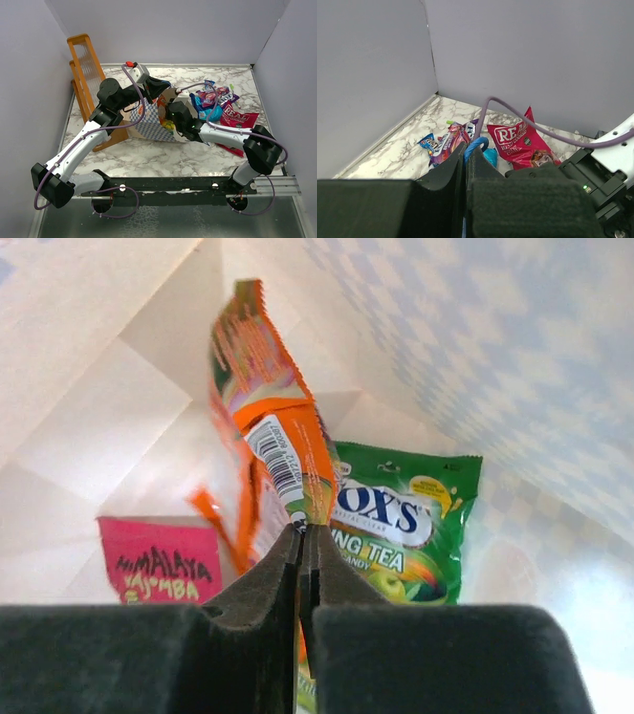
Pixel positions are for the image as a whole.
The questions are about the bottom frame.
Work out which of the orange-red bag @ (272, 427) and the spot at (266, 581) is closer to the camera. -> the spot at (266, 581)
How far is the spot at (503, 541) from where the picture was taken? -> 26.0 centimetres
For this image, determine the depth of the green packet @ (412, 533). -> 26.9 centimetres
